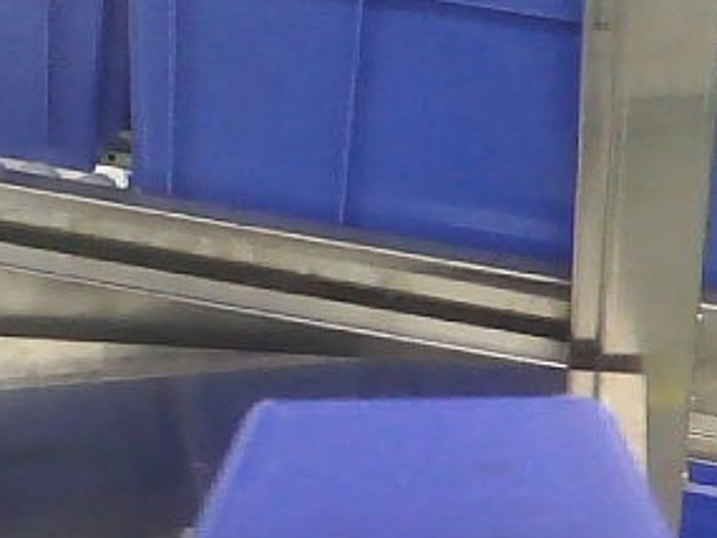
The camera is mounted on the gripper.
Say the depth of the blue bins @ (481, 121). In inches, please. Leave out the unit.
26.6
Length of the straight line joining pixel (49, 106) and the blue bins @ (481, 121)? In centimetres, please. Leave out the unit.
26.5
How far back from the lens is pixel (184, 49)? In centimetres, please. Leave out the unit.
68.7
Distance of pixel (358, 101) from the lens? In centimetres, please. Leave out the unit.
68.2
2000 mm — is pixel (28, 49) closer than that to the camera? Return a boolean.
true
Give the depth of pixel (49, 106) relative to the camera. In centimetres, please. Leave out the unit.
76.7
